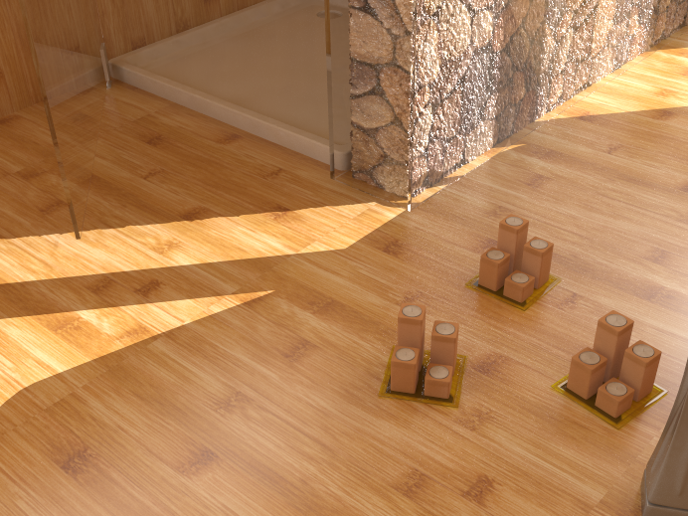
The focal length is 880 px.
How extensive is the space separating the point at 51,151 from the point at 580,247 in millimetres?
1400

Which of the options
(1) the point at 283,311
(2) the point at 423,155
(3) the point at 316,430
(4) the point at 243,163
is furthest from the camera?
(4) the point at 243,163

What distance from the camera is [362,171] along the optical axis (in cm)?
212

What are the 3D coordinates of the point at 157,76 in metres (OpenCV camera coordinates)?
(-0.56, -0.55, 2.65)

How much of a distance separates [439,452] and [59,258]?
3.25ft

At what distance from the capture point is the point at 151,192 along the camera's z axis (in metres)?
2.17

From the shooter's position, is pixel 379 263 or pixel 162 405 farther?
pixel 379 263

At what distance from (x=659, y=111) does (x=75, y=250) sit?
1594 millimetres

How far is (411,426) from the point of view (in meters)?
1.49

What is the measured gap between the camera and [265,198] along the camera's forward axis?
2.13 m

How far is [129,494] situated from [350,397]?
416 mm

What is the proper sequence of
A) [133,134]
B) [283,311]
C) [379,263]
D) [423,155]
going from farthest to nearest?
[133,134] > [423,155] > [379,263] > [283,311]

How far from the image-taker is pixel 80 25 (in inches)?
90.0

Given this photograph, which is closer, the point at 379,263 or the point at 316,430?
the point at 316,430

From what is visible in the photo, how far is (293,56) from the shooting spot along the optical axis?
2.84 meters

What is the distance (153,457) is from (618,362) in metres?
0.82

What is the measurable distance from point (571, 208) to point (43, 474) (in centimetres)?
129

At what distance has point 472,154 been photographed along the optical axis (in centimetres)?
219

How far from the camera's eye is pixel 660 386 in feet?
5.13

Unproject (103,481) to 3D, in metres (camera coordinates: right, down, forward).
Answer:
(-0.39, 0.36, 1.40)

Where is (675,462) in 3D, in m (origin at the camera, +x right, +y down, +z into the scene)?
(0.47, 0.29, 1.25)

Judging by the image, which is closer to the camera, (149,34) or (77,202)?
(77,202)

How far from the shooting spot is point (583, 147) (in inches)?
90.9
